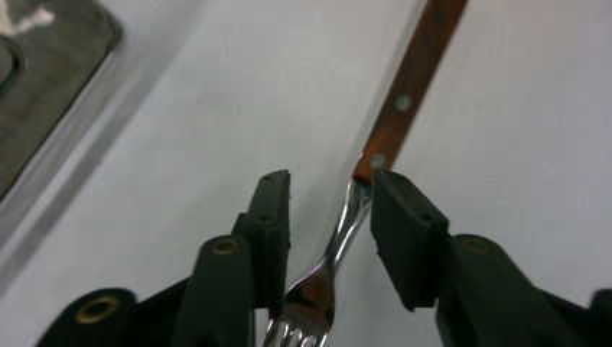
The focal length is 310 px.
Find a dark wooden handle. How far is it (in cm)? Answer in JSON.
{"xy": [439, 20], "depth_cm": 13.3}
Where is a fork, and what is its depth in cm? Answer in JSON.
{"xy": [300, 328], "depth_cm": 10.7}
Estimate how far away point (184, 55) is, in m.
0.143
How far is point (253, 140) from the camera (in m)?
0.138
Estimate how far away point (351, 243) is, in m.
0.132
